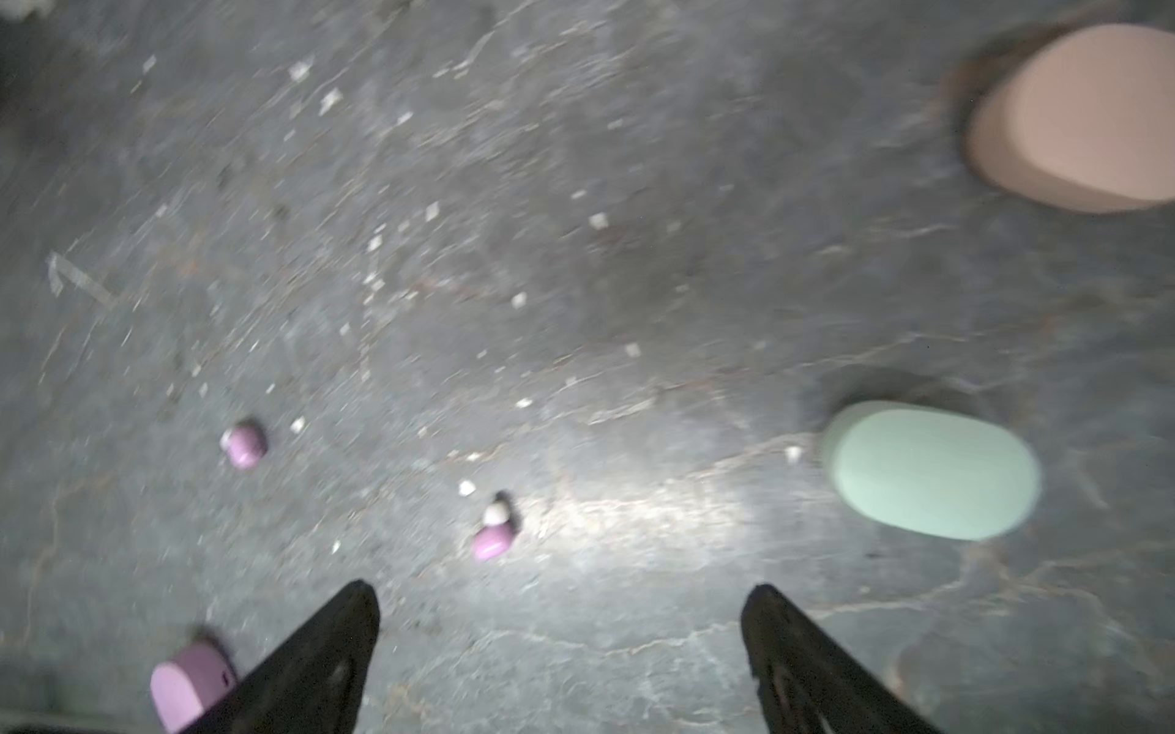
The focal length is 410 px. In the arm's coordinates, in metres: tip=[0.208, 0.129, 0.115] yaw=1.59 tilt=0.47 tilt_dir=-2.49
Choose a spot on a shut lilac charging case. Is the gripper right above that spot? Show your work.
Shut lilac charging case: at (191, 682)
Spot straight below the gripper: (622, 458)
Error right in the image ~ -0.269 m
Error up in the image ~ -0.153 m
Image right, in the arm's axes = (cos(yaw), sin(yaw)) = (cos(1.59), sin(1.59)) = (-0.019, 1.000)
Image up, in the arm's axes = (-sin(yaw), cos(yaw)) = (-1.000, -0.019)
Move = error right * image right + error up * image up = -0.269 * (-0.019, 1.000) + (-0.153) * (-1.000, -0.019) = (0.158, -0.266) m
Target = tip + move = (0.208, 0.129) + (0.158, -0.266) = (0.366, -0.137) m
Distance to move = sqrt(0.158**2 + (-0.266)**2) = 0.309 m
Lined up (within 0.02 m)? 0.309 >= 0.02, so no
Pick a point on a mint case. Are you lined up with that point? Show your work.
Mint case: at (932, 470)
Spot straight below the gripper: (622, 458)
Error right in the image ~ 0.110 m
Error up in the image ~ 0.012 m, after correcting for the viewing angle (in raw pixels, the point is below the landing spot)
Image right, in the arm's axes = (cos(yaw), sin(yaw)) = (cos(1.59), sin(1.59)) = (-0.019, 1.000)
Image up, in the arm's axes = (-sin(yaw), cos(yaw)) = (-1.000, -0.019)
Move = error right * image right + error up * image up = 0.110 * (-0.019, 1.000) + 0.012 * (-1.000, -0.019) = (-0.014, 0.110) m
Target = tip + move = (0.208, 0.129) + (-0.014, 0.110) = (0.194, 0.239) m
Distance to move = sqrt((-0.014)**2 + 0.110**2) = 0.111 m
Lined up (within 0.02 m)? 0.111 >= 0.02, so no
